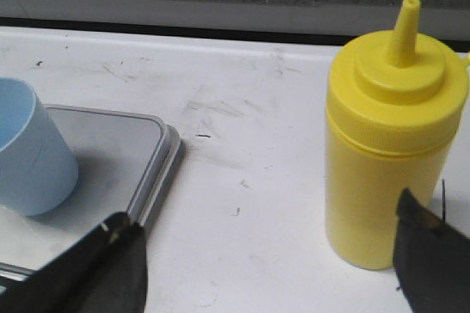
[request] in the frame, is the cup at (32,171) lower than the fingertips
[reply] No.
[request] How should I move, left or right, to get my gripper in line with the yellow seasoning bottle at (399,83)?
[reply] Right.
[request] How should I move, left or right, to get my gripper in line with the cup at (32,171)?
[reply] Left.
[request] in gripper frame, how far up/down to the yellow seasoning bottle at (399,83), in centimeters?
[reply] Up 2.5 centimeters.
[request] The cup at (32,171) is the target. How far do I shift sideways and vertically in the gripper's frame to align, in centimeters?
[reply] Left 15.0 centimeters; down 5.5 centimeters.
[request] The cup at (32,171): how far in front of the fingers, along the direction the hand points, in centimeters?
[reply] 14.9 centimeters.
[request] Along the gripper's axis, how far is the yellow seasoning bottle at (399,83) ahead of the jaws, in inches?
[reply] 2.8 inches.
